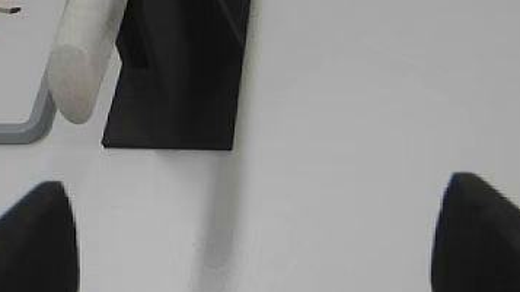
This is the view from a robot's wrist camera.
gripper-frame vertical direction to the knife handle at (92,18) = down
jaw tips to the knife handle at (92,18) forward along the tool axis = 0.174 metres
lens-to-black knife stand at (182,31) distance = 0.416 metres
